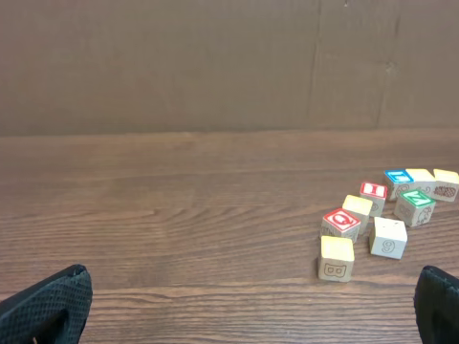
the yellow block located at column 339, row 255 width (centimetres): 3.1
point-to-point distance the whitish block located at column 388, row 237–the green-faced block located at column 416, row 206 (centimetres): 7.1
